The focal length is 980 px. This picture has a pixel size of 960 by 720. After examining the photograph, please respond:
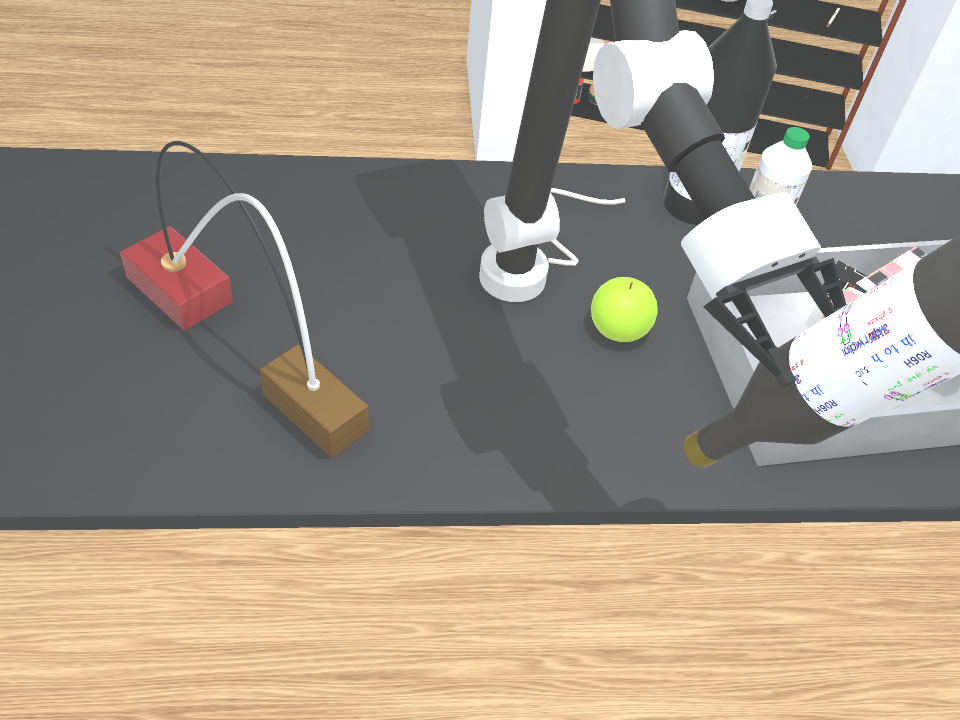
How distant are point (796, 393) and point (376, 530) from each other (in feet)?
4.70

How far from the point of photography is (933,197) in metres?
1.44

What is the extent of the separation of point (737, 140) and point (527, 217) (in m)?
0.32

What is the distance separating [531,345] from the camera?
1.19 meters

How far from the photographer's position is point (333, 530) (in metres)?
2.01

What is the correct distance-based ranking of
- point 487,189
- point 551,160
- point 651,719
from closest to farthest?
point 551,160 → point 487,189 → point 651,719

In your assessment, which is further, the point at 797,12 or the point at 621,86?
the point at 797,12

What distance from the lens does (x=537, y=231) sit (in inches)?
45.54

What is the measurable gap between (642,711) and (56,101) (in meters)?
2.30

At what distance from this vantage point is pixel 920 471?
43.85 inches

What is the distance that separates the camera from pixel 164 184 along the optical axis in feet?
4.32

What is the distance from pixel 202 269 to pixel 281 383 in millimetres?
202

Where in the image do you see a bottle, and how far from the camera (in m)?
(851, 363), 0.652 m

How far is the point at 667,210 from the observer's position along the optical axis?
1.37 metres

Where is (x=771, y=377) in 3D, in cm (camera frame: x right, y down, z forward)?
(21.1, 1.3, 71.2)

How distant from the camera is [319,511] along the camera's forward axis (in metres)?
1.02

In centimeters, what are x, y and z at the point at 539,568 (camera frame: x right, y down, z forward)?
(12.1, 42.3, 199.3)

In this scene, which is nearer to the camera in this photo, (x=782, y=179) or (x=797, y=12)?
(x=782, y=179)
